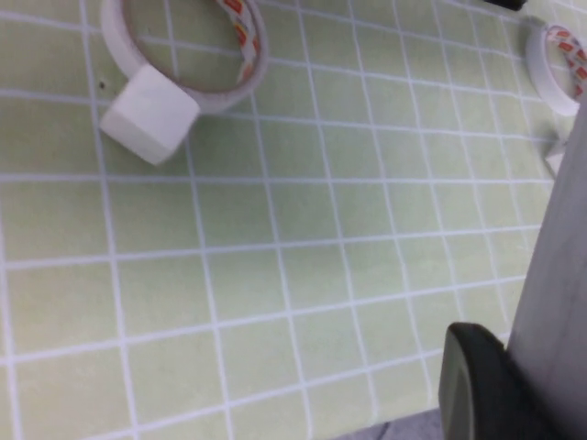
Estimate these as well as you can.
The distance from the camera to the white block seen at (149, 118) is 27.1 cm.
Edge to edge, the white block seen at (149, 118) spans 3.5 cm.
